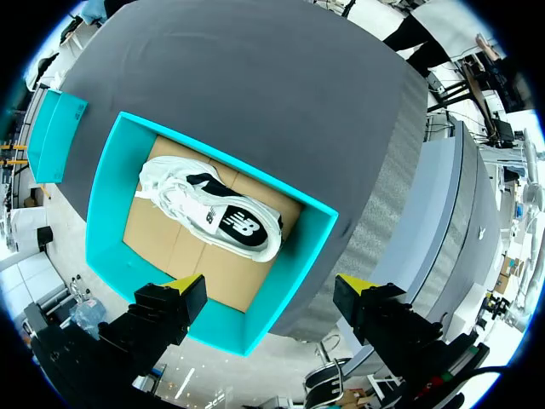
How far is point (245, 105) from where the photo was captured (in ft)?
1.071

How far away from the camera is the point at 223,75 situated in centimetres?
31.3

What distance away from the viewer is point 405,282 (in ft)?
1.698

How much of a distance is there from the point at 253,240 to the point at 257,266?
91 millimetres

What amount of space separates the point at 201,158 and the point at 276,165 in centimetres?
15.0

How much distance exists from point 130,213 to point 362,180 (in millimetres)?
539

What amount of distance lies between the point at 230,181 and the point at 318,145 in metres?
0.192

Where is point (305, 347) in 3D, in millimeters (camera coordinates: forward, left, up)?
(1289, -316, -1286)

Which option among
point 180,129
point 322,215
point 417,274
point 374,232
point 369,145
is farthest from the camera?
point 417,274

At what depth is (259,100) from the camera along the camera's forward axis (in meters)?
0.327

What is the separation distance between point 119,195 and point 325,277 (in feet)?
1.610

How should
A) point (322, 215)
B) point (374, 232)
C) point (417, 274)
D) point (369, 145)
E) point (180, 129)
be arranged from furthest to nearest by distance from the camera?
point (417, 274), point (374, 232), point (369, 145), point (180, 129), point (322, 215)

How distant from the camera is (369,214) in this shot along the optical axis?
375 millimetres

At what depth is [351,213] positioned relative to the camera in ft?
1.210

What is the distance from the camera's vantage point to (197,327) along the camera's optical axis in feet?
0.856

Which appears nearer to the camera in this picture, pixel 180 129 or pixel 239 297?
pixel 180 129

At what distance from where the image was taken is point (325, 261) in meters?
0.378

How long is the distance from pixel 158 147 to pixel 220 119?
14.9cm

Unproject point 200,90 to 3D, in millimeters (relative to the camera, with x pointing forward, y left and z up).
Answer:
(313, 156, 261)

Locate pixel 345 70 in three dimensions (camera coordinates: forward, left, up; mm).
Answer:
(329, -189, 353)

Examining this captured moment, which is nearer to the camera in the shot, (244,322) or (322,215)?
(322,215)

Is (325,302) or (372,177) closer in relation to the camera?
(372,177)

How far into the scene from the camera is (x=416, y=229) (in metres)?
0.575
